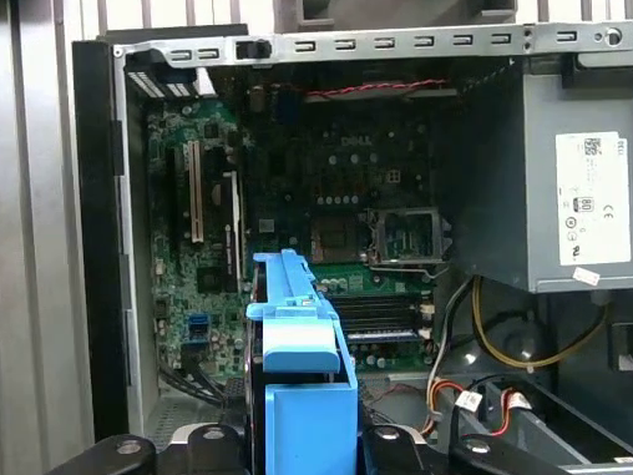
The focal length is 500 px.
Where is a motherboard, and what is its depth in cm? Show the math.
Pixel: (272, 170)
Opposite edges: (153, 236), (441, 223)
Apparent span = sqrt((441 - 153)^2 + (236 - 223)^2) = 288 px
Physical span ≈ 24.5 cm
Distance from the camera = focal length * physical span / apparent span = 500 * 24.5 / 288 = 42.5 cm
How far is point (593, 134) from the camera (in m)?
0.290
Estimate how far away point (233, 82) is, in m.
0.367
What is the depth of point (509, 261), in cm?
31.5
